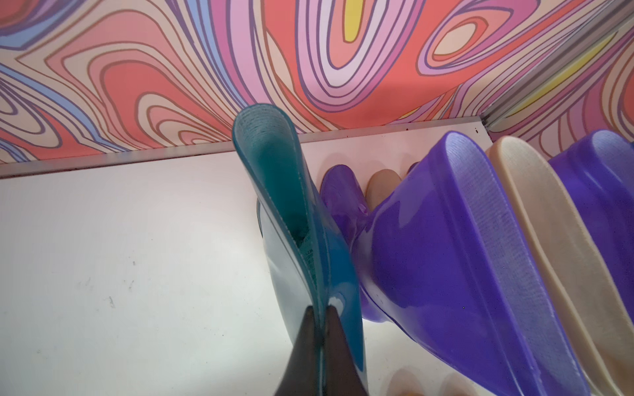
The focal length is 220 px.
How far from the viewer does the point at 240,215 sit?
1.277 feet

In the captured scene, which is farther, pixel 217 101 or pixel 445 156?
pixel 217 101

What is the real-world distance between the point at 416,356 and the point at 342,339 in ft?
1.24

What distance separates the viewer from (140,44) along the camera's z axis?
0.27 metres

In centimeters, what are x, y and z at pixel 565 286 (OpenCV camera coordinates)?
(16.8, 5.8, 15.0)

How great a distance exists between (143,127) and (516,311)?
51.1cm

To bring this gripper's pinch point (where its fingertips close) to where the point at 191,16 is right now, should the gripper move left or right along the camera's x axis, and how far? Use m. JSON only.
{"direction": "left", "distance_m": 0.149}

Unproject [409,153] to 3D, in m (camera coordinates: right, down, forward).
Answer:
(0.206, -0.087, 0.496)

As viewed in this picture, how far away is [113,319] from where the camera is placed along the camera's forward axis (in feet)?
1.02

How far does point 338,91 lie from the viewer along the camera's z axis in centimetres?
41.4

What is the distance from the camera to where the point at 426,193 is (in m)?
0.17

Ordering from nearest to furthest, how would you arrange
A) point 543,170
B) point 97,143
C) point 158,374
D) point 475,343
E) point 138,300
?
point 475,343
point 543,170
point 158,374
point 138,300
point 97,143

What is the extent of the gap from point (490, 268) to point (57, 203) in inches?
22.02

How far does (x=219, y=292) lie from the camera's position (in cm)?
34.4

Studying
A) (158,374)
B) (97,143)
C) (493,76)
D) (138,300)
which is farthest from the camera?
(493,76)

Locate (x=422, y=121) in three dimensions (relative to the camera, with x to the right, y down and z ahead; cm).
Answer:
(26.2, -17.0, 55.4)

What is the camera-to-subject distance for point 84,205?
0.35 metres

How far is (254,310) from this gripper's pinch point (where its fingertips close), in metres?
0.29

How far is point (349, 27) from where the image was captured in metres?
0.32

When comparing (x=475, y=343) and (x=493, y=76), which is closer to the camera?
(x=475, y=343)

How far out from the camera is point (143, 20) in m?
0.25

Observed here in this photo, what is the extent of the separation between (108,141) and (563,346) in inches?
23.13

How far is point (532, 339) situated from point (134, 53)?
45.5 cm

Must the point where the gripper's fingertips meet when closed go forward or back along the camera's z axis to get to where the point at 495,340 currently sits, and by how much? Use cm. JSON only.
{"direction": "forward", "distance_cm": 4.3}

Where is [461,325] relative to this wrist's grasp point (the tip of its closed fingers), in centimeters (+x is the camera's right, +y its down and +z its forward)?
(10.2, 3.7, 6.3)

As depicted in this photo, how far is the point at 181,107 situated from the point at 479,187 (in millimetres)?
414

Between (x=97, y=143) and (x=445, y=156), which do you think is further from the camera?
(x=97, y=143)
